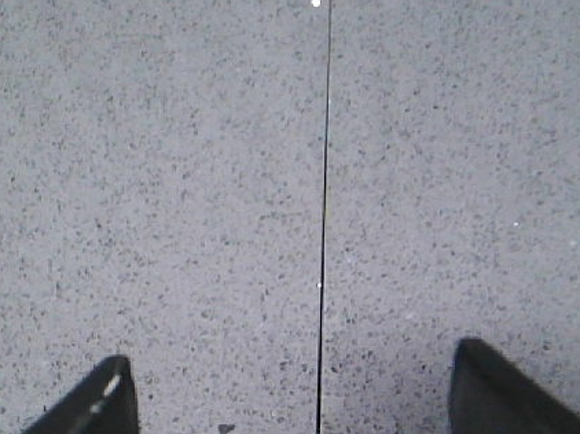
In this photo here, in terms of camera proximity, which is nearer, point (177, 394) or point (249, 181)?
point (177, 394)

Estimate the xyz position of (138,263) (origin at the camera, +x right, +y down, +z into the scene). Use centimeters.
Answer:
(-7.7, 2.3, 34.3)

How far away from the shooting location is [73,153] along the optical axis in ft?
1.236

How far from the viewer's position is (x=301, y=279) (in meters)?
0.331

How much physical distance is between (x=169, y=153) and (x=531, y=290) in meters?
0.199

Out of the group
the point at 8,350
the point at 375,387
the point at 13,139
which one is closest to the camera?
the point at 375,387

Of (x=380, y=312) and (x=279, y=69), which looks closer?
(x=380, y=312)

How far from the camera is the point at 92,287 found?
339 mm

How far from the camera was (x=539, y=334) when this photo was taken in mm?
309

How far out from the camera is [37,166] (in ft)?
1.229

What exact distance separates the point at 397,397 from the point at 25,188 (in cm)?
22.4

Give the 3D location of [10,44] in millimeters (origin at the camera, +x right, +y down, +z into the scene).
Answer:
(-171, -106, 416)

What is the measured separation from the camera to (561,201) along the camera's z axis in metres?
0.337

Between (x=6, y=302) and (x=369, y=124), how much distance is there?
209mm

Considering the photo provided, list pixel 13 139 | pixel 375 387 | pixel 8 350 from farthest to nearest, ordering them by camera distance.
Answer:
1. pixel 13 139
2. pixel 8 350
3. pixel 375 387

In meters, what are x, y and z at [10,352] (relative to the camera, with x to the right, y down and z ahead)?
(-0.135, 0.065, 0.328)

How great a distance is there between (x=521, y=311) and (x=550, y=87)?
0.425ft

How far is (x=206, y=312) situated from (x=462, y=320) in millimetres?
121

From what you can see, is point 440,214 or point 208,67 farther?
point 208,67

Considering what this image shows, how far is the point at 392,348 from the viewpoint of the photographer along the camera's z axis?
1.026 feet

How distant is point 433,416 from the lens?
0.298 meters

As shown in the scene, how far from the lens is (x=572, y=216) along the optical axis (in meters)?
0.333

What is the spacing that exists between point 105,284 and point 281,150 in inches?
4.54
